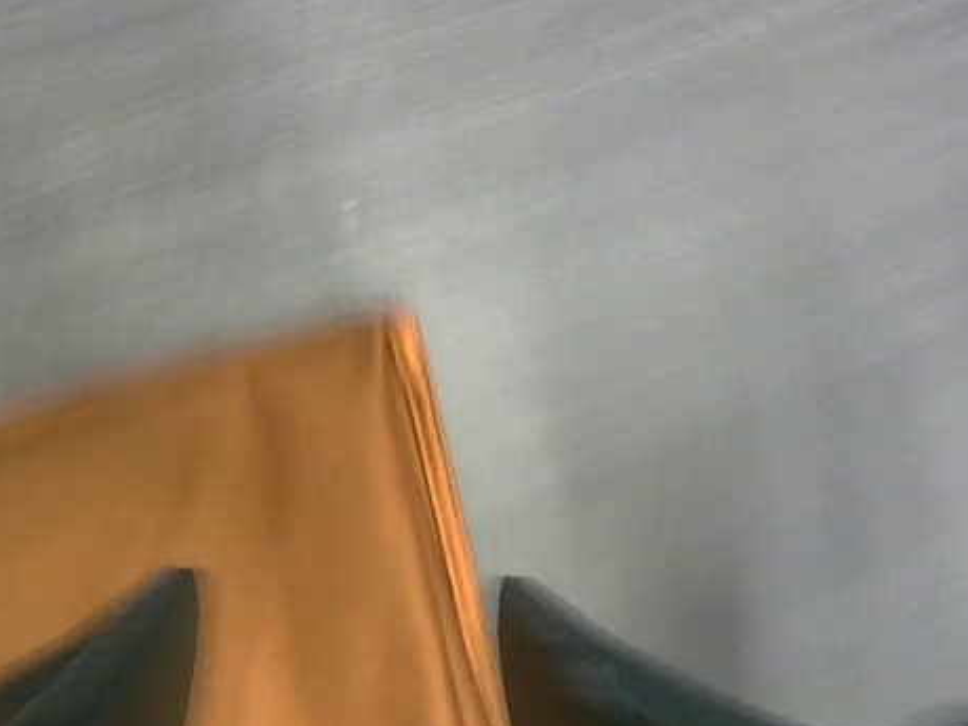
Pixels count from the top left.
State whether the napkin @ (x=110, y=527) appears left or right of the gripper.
left
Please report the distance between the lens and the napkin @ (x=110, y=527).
roughly 8.1 in
